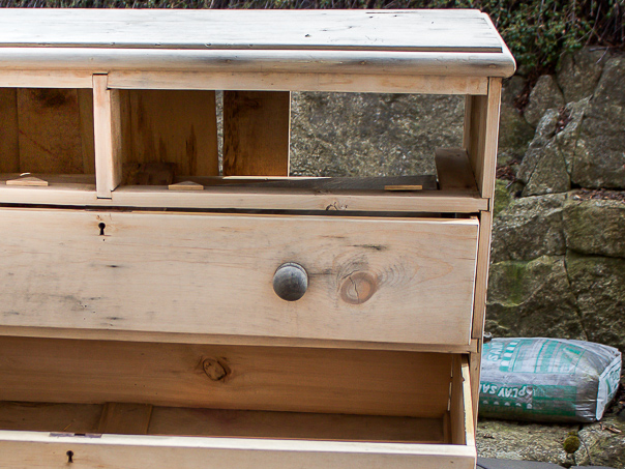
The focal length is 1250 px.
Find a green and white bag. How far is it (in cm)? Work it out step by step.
Position in the image: (547, 379)
Edges: (481, 380), (619, 378)
Apparent span = sqrt((619 - 481)**2 + (380 - 378)**2) = 138 px
Physical span ~ 29.3 cm
Depth = focal length * physical span / apparent span = 1250 * 29.3 / 138 = 265.4 cm
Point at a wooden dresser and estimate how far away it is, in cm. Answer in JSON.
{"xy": [114, 329], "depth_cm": 160.6}
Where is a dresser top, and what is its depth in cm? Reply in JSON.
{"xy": [147, 39], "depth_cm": 153.7}
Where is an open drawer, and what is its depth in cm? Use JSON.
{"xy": [103, 452], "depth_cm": 149.6}
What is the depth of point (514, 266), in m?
3.063
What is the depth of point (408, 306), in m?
1.551
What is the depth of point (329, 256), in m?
1.550
